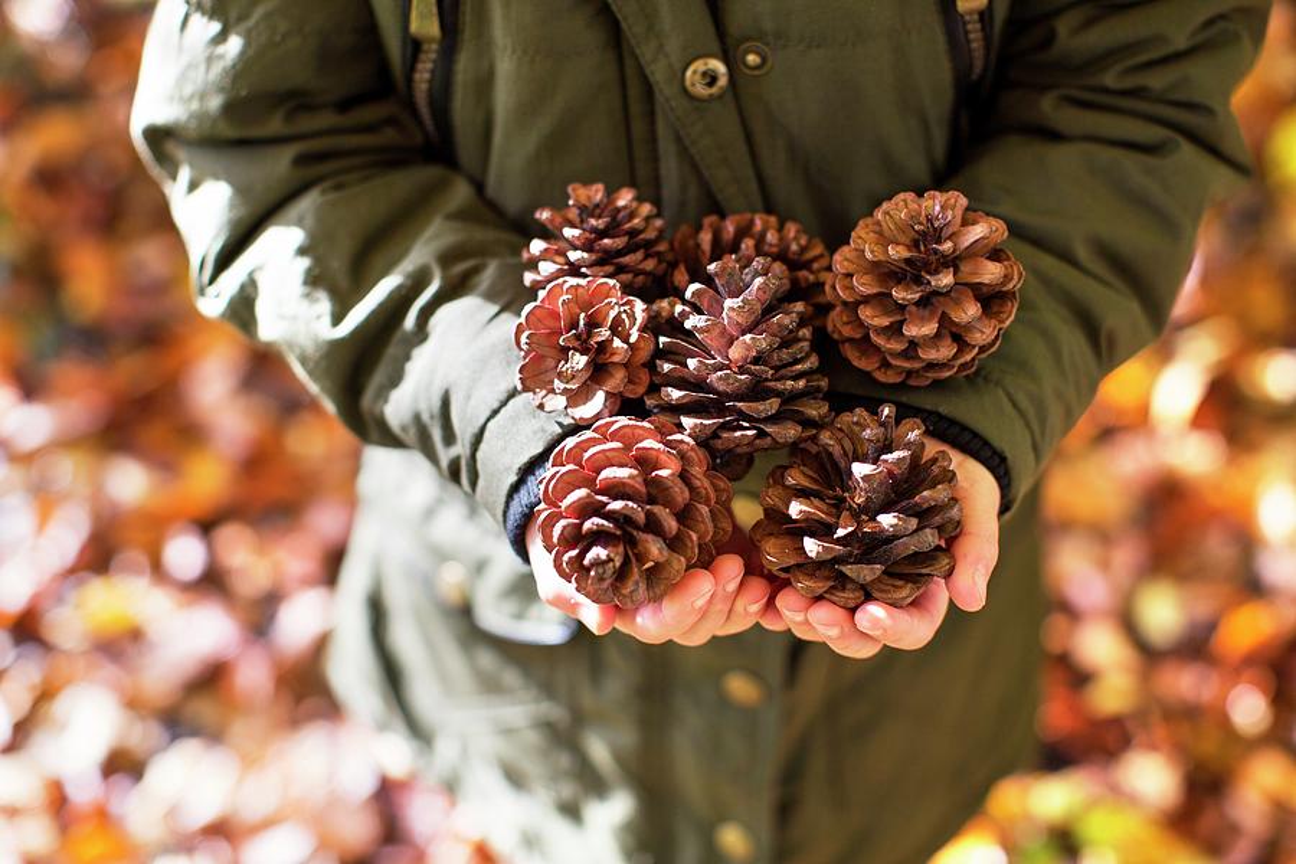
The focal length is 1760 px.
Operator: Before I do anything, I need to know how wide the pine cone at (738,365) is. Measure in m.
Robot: Around 0.065 m across.
